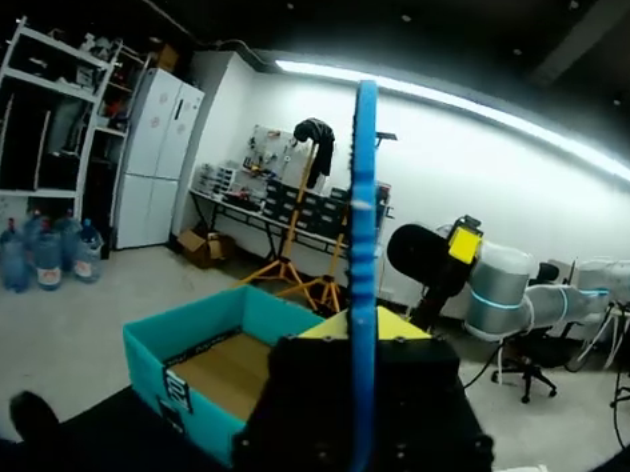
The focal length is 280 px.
What's the distance between the surface at x=279, y=226 and the surface at x=494, y=175, in feet? Tell me briefly.
The distance of the surface at x=279, y=226 from the surface at x=494, y=175 is about 7.9 ft.

Looking at this photo, what's the depth of the surface at x=494, y=175, in feet? Tell me briefly.
Relative to the camera, the surface at x=494, y=175 sits at a depth of 8.4 ft.

Let me check the distance from the surface at x=563, y=86 to the surface at x=342, y=136. In feet, please. Tell me briefly.
The Euclidean distance from the surface at x=563, y=86 to the surface at x=342, y=136 measures 9.3 ft.

Find out if the surface at x=306, y=154 is farther than 6 ft from the camera
Yes or no?
Yes.

In three-dimensional space, how far apart are the surface at x=306, y=154 and the surface at x=497, y=138, in feet? Tell me briefly.
distance from the surface at x=306, y=154 to the surface at x=497, y=138 is roughly 7.2 ft

depth of the surface at x=447, y=71
In feet, please. Tell me briefly.
Measured from the camera, the surface at x=447, y=71 is 8.0 ft away.

How far is the surface at x=342, y=136 from me, looking through this camera, in feet? Tell me briefly.
Looking through the camera, the surface at x=342, y=136 is about 10.1 ft away.

